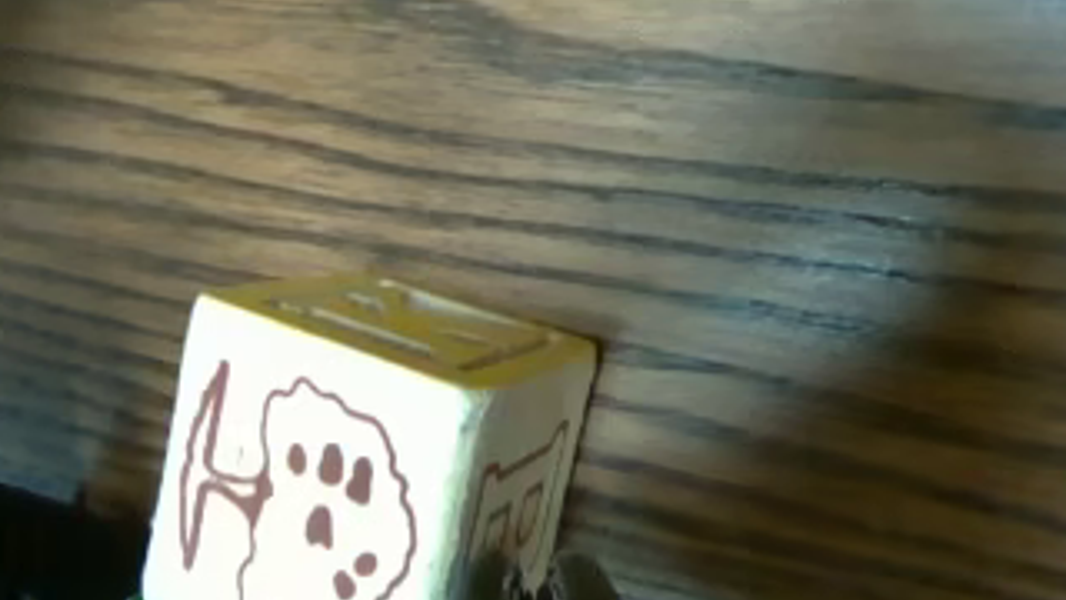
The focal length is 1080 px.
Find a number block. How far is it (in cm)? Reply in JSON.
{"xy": [378, 401], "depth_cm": 9.0}
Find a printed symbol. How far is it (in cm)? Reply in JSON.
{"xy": [324, 505], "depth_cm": 9.2}
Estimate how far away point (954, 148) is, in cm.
9.9
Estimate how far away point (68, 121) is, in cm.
14.1
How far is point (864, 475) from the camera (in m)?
0.103
